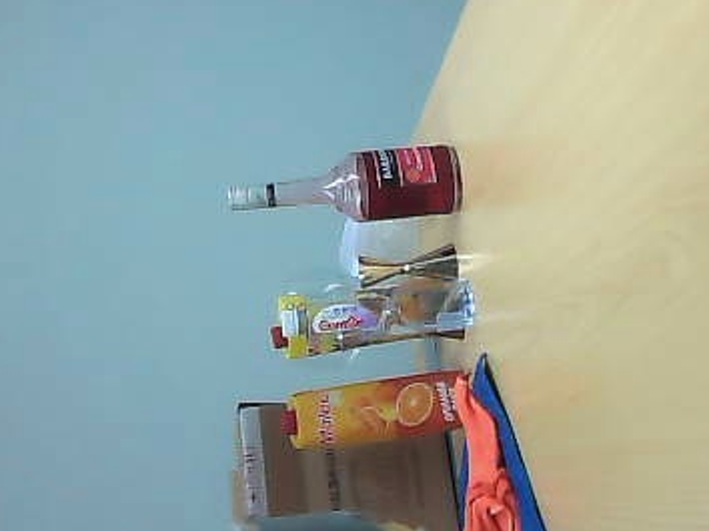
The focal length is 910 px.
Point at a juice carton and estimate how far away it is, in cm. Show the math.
Position in the image: (371, 411)
Opposite edges: (372, 380), (382, 442)
Size in pixels = sqrt((382 - 372)^2 + (442 - 380)^2) = 63 px
True size ≈ 8.1 cm
Distance from the camera = focal length * true size / size in pixels = 910 * 8.1 / 63 = 117.0 cm
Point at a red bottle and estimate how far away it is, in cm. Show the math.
Position in the image: (371, 183)
Opposite edges: (228, 200), (460, 177)
Size in pixels = sqrt((460 - 228)^2 + (200 - 177)^2) = 233 px
True size ≈ 28.9 cm
Distance from the camera = focal length * true size / size in pixels = 910 * 28.9 / 233 = 112.9 cm
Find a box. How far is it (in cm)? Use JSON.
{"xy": [351, 477], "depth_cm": 132.4}
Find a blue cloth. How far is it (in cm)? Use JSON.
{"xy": [523, 477], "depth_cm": 100.1}
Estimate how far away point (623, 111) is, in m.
0.651
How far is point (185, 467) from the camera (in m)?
2.168
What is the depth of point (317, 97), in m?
2.522
